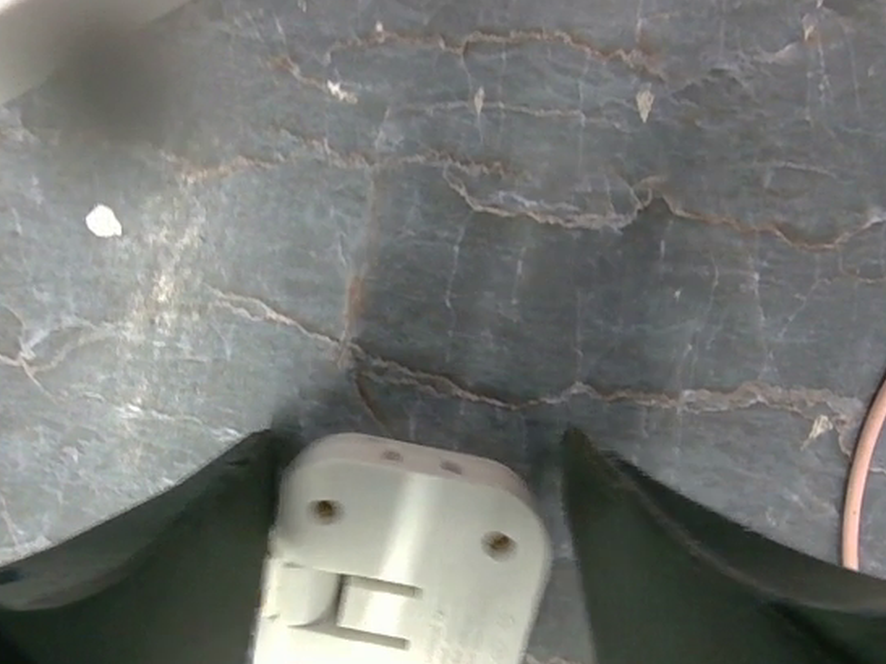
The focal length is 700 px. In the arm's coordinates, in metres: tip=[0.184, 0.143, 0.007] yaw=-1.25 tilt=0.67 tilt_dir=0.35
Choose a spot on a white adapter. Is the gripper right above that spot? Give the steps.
White adapter: pixel (407, 561)
Where the gripper would land: (420, 445)
Gap right in the picture ≈ -0.003 m
Gap up in the picture ≈ -0.020 m
Picture right, in the arm's axes = (cos(yaw), sin(yaw)) = (cos(-1.25), sin(-1.25)) = (0.315, -0.949)
Picture up, in the arm's axes = (-sin(yaw), cos(yaw)) = (0.949, 0.315)
Move = gap right × picture right + gap up × picture up = -0.003 × (0.315, -0.949) + (-0.020) × (0.949, 0.315) = (-0.020, -0.003) m
Goal = tip + move = (0.184, 0.143) + (-0.020, -0.003) = (0.164, 0.140) m
Distance to move = √((-0.020)² + (-0.003)²) = 0.02022 m
Lined up (within 0.02 m)? 0.02022 ≥ 0.02, so no
